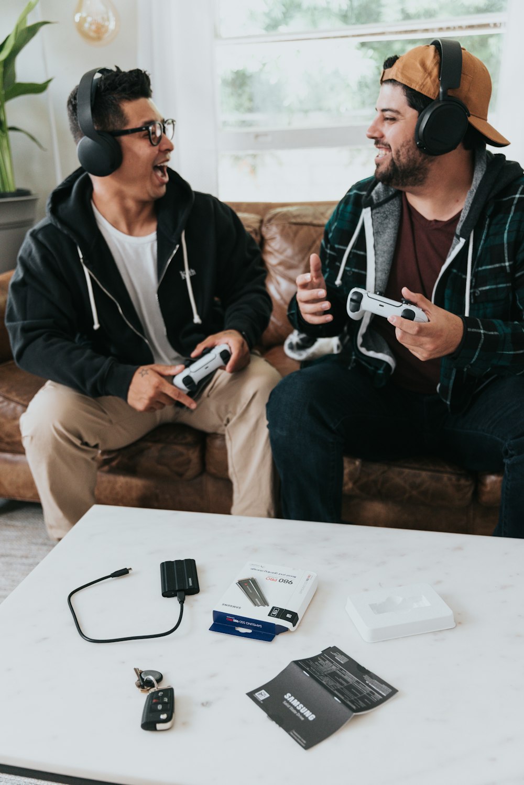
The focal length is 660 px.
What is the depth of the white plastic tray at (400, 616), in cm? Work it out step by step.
Opposite edges: (351, 621), (446, 603)
Physical span: about 13.1 cm
Apparent span = sqrt((446 - 351)^2 + (621 - 603)^2) = 97 px
Depth = focal length * physical span / apparent span = 660 * 13.1 / 97 = 89.1 cm
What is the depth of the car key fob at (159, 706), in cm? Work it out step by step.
Opposite edges: (157, 689), (157, 731)
Physical span: about 4.7 cm
Apparent span = 731 - 689 = 42 px
Depth = focal length * physical span / apparent span = 660 * 4.7 / 42 = 73.9 cm
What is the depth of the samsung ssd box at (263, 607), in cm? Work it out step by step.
Opposite edges: (221, 596), (305, 611)
Physical span: about 12.0 cm
Apparent span = sqrt((305 - 221)^2 + (611 - 596)^2) = 85 px
Depth = focal length * physical span / apparent span = 660 * 12.0 / 85 = 93.2 cm
